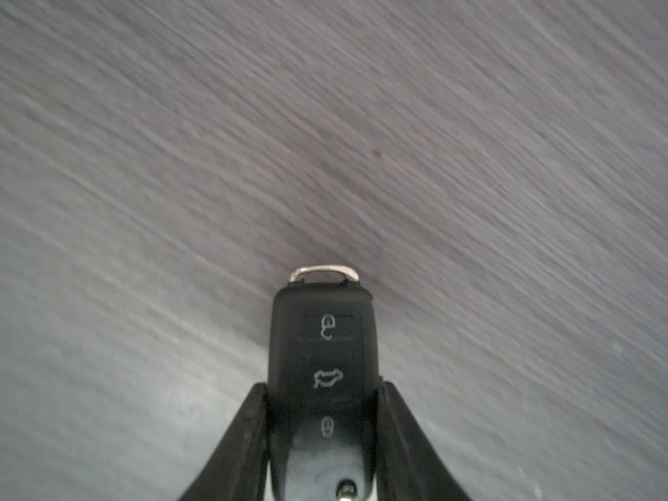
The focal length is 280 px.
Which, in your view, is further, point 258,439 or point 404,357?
point 404,357

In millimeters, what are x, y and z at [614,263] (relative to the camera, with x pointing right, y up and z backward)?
(121, -5, -129)

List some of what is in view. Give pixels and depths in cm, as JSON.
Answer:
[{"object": "car key", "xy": [324, 347], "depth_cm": 8.3}]

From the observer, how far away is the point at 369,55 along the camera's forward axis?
10.3 centimetres

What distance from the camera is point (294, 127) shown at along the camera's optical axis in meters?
0.102

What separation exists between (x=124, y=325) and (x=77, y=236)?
1.38 inches

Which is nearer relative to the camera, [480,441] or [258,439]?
[258,439]

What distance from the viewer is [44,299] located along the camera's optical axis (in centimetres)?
9.7

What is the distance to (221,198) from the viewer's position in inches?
3.99

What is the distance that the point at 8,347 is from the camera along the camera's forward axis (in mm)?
97

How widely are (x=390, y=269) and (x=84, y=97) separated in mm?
125

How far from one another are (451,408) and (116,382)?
13.8 cm

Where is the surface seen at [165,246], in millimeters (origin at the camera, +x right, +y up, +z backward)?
(-63, 2, -101)

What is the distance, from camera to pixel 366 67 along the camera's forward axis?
103 mm

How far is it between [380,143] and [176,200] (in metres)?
0.079

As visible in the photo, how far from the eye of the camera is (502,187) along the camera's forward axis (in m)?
0.117

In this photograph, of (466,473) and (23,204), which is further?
(466,473)

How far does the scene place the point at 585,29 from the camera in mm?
114
